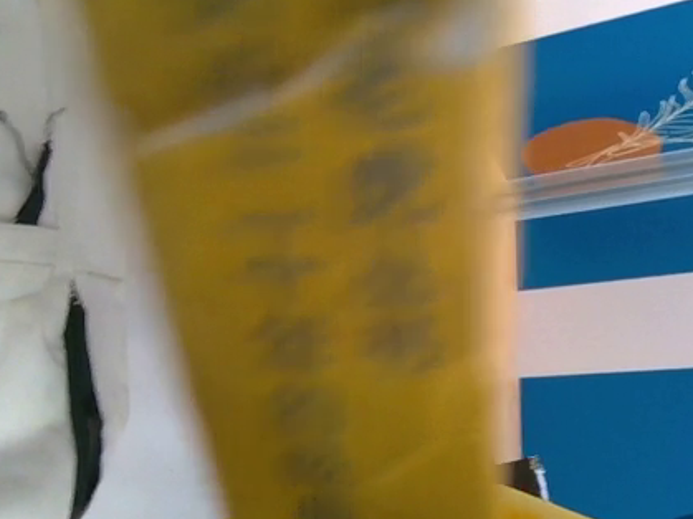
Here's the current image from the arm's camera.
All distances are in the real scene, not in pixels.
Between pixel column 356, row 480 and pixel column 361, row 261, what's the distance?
0.018 m
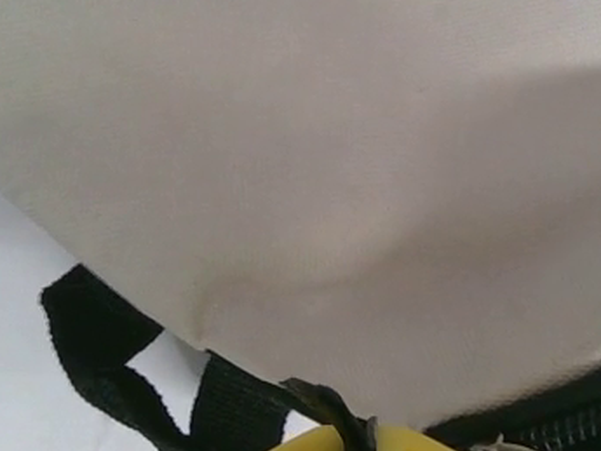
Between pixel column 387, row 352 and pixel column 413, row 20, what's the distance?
0.083 m
